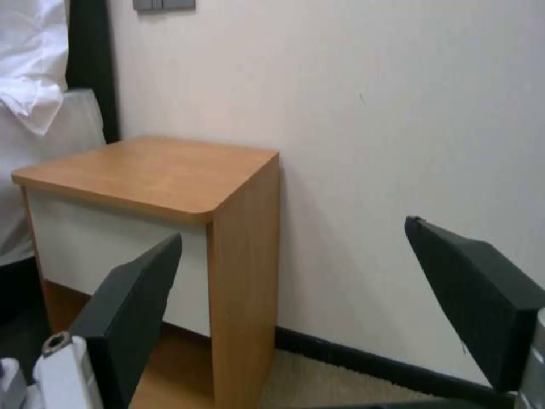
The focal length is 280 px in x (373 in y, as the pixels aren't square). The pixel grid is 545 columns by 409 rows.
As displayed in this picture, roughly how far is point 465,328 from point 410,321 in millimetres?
681

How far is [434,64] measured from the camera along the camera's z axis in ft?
1.771

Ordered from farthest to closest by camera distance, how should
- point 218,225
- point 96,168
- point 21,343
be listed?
point 21,343 → point 96,168 → point 218,225

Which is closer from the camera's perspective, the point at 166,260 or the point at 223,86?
the point at 166,260

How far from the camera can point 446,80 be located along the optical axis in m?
0.540

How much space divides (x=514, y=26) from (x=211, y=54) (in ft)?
1.991

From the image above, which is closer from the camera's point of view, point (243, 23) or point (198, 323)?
point (198, 323)

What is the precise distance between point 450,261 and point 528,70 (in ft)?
1.979

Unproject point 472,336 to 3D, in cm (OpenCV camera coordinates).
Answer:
(6.3, 3.1, 8.7)

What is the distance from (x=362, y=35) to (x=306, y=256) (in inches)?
16.01

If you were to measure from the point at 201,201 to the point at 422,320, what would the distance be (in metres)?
0.586

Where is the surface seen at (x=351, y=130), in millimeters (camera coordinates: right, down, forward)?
(175, -125, 617)

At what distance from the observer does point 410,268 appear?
651mm

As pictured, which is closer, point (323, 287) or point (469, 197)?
point (469, 197)

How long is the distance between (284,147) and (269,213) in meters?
0.130

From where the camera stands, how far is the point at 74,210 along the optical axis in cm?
45.4

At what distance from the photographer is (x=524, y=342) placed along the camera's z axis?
0.072 metres

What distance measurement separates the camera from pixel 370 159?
0.620 m

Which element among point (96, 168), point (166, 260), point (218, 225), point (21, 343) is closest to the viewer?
point (166, 260)

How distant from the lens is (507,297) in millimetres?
73

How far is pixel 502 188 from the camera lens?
1.822 ft

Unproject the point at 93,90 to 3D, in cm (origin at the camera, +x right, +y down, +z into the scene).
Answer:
(-47.5, -23.0, 72.8)

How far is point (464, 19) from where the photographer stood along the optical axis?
0.509 meters
